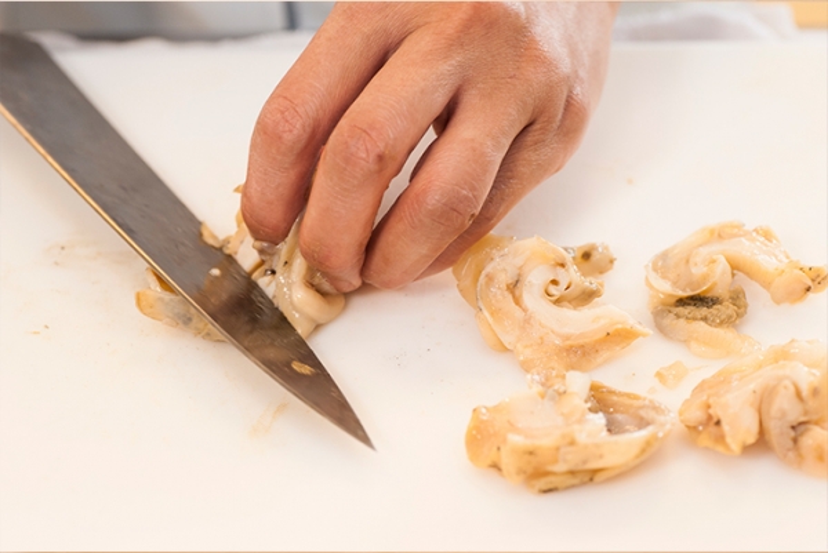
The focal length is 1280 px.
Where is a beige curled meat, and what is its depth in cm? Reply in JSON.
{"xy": [567, 433], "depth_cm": 35.8}
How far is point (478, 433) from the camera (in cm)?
37.2
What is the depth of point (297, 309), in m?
0.421
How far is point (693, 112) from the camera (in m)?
0.515
